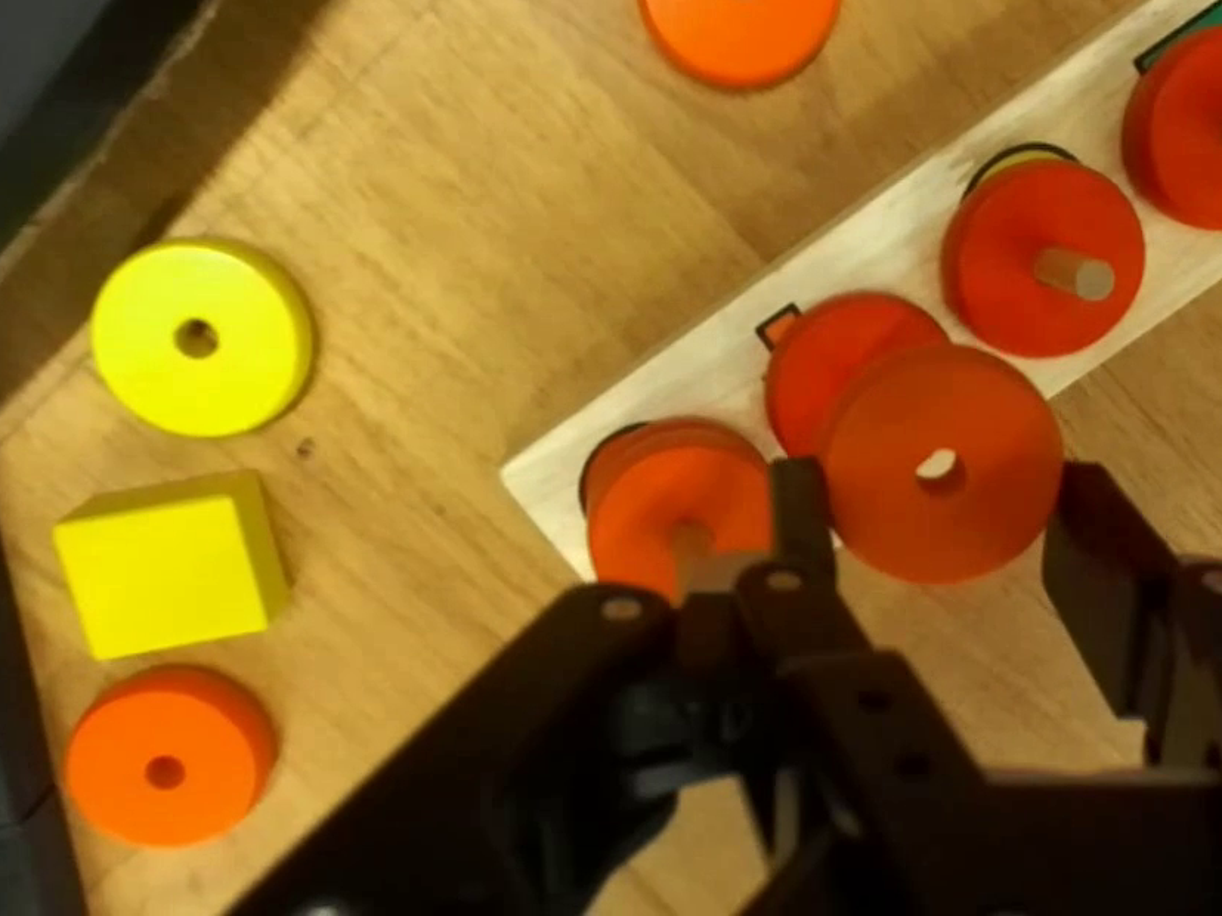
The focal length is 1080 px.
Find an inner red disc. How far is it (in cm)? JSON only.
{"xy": [1007, 260], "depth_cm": 19.3}
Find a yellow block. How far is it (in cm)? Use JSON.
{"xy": [172, 576], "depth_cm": 20.1}
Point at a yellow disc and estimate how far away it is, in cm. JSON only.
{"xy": [229, 361], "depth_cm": 19.8}
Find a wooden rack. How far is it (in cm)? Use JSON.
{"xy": [902, 232], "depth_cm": 20.4}
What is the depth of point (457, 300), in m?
0.209
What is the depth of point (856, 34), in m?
0.205
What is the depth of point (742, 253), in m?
0.213
